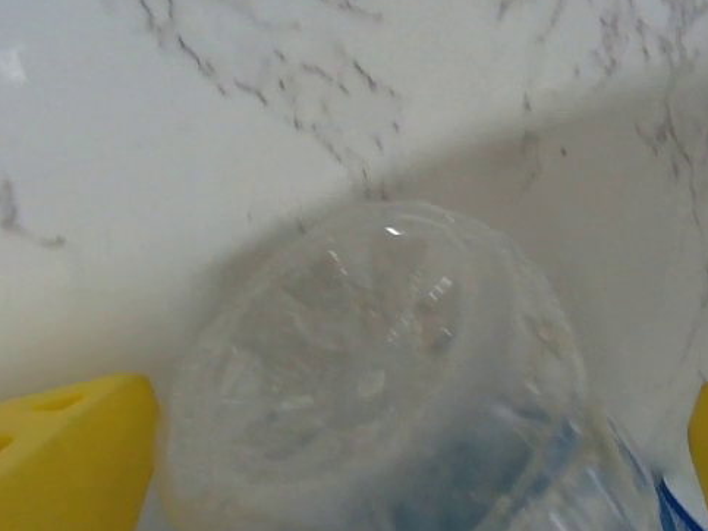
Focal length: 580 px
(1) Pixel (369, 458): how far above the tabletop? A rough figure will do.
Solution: about 2 centimetres
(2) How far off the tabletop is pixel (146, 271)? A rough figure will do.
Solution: about 0 centimetres
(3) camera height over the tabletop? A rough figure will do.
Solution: about 10 centimetres
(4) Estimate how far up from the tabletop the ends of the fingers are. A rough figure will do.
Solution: about 3 centimetres
